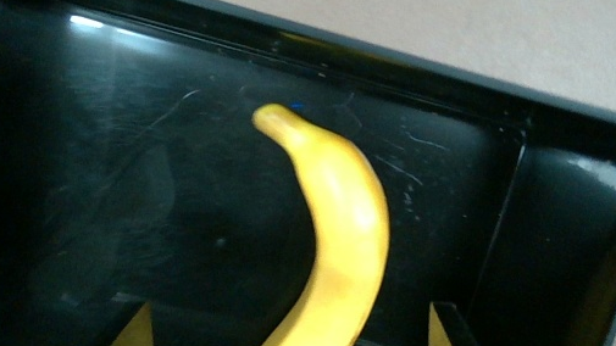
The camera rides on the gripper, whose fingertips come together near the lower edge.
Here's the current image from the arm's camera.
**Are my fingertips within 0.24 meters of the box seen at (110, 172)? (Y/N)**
Y

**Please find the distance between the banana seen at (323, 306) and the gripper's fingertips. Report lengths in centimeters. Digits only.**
7.0

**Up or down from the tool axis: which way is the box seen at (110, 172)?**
up

